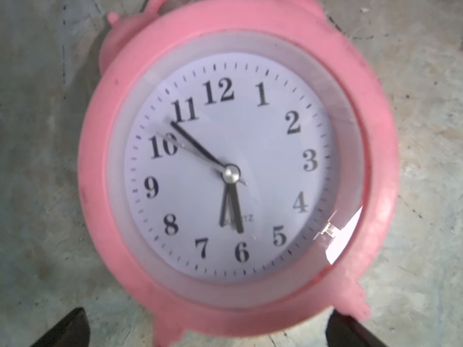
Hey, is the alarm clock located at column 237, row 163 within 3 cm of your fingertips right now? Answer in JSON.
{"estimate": false}

